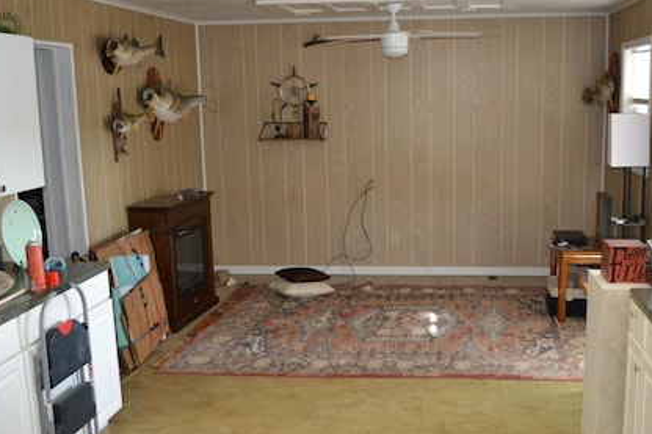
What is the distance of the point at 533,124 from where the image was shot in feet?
22.0

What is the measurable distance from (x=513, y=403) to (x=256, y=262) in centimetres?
373

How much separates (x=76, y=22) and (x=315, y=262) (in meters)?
3.19

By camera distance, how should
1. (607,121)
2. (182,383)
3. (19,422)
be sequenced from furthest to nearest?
(607,121), (182,383), (19,422)

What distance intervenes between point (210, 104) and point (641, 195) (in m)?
3.69

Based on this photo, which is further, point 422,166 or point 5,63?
point 422,166

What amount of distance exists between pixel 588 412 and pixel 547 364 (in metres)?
1.19

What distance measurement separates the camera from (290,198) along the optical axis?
7.21 m

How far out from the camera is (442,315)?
5.78m

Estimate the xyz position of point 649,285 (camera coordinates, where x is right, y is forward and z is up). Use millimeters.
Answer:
(1444, 3255, -307)

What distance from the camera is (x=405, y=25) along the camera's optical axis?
674cm

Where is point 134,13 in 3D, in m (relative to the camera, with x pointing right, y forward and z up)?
(-1.45, 5.87, 1.54)

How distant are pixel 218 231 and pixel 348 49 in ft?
7.04

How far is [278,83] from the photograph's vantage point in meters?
7.05

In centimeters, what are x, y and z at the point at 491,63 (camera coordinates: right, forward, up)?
(149, 671, 138)

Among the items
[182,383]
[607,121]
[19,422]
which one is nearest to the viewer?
[19,422]

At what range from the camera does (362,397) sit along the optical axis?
170 inches

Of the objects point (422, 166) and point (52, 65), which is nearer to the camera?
point (52, 65)

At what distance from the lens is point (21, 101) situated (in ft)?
12.5

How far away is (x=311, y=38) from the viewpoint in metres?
6.93

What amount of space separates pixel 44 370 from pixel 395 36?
286cm

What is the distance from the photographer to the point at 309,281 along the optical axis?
257 inches

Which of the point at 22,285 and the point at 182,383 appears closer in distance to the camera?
the point at 22,285
